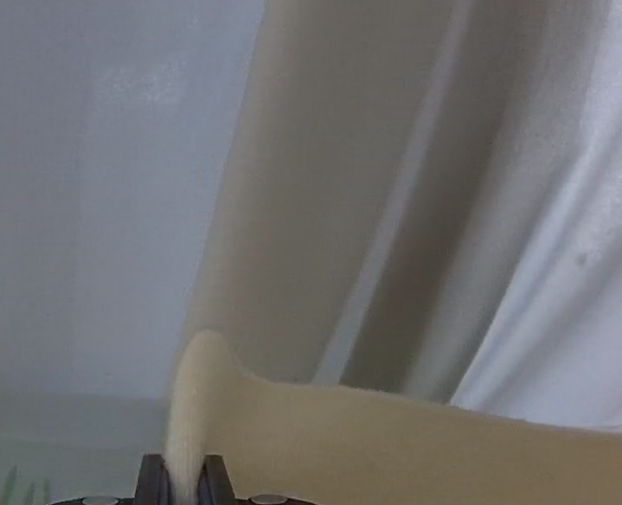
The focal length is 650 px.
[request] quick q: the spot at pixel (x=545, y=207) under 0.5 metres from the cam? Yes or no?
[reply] yes
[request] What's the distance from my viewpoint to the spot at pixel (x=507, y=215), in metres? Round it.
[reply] 0.27 metres.
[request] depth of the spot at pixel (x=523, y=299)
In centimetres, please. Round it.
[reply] Close to 30 centimetres.
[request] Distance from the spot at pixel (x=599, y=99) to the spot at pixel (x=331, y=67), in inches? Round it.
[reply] 5 inches
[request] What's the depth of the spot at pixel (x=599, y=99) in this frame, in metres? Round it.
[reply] Looks like 0.25 metres.
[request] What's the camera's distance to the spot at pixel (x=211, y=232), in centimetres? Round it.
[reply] Roughly 23 centimetres from the viewpoint.
